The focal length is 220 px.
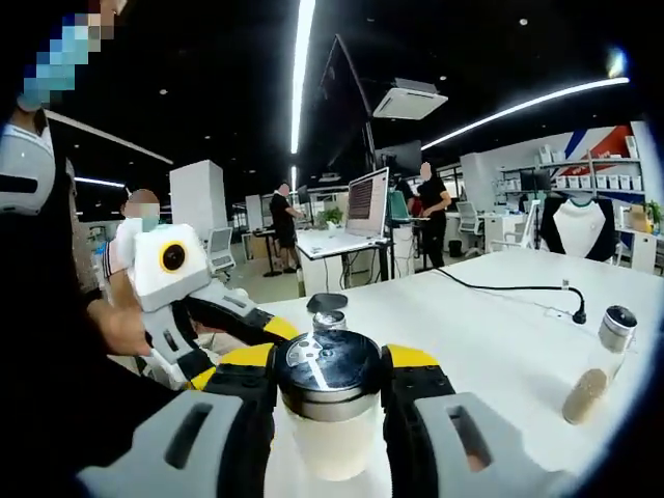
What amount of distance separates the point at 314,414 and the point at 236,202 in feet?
20.228

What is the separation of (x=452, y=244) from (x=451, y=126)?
8.333ft

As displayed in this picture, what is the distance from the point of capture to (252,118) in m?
3.196

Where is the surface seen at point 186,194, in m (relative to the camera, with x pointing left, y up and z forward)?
(3.303, 1.248, 4.179)

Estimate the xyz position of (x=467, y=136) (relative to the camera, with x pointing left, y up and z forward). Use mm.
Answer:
(-3457, 2801, 4135)

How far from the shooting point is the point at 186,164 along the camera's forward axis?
4359 millimetres

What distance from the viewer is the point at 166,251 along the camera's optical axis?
13.7cm

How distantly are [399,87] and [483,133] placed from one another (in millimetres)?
3396

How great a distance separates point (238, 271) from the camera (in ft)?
14.816

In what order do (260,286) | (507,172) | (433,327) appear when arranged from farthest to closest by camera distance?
(507,172) > (260,286) > (433,327)

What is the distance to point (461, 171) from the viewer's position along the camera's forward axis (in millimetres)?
4962

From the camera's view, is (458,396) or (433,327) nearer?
(458,396)

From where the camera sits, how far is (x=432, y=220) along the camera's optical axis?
200.2cm

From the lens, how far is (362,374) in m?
0.090

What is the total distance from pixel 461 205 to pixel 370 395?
3.955 metres

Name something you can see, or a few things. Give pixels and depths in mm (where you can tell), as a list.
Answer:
- pepper shaker (600, 361)
- small bottle (329, 320): 272 mm
- steel lid (330, 364): 97 mm

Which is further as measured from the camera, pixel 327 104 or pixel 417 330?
pixel 327 104

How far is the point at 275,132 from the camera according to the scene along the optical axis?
389.9 cm
